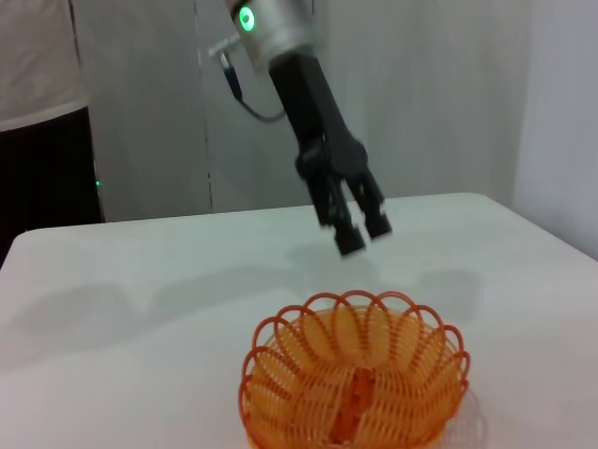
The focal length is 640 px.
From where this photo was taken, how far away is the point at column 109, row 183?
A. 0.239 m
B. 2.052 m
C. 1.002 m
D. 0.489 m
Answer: B. 2.052 m
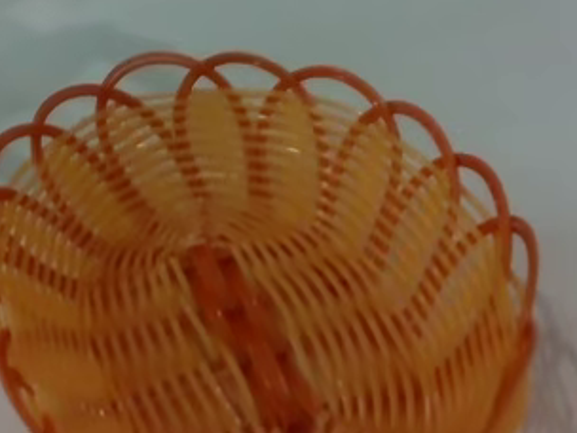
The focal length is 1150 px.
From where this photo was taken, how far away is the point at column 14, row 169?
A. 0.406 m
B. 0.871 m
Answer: A. 0.406 m
